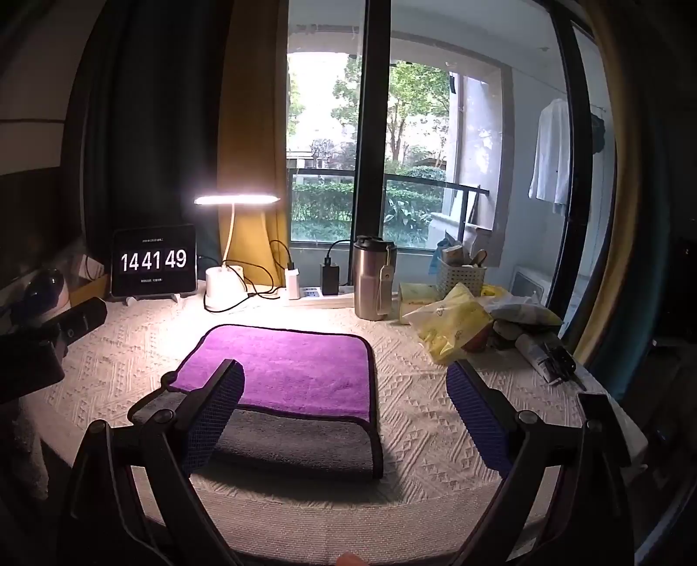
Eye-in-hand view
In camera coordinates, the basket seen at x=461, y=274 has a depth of 0.561 m.
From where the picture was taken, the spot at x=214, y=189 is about 0.568 m away.
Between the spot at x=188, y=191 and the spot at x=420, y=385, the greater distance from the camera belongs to the spot at x=188, y=191.
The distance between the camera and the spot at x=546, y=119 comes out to 1.223 m.
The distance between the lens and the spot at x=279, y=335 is 0.477 m.
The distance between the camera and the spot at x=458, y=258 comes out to 0.574 m.
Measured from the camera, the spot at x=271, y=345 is 0.446 m away.
